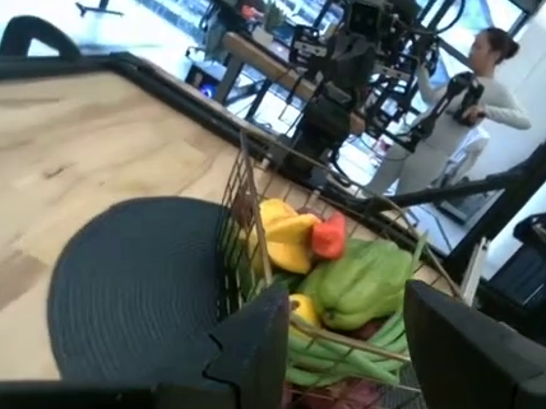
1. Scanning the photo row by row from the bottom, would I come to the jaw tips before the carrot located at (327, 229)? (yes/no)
Yes.
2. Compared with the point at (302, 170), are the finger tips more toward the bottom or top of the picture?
Bottom.
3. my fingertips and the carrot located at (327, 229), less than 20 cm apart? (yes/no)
No.
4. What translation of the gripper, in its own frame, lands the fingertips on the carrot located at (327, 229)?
0.6 cm right, 7.1 cm down, 24.6 cm forward.
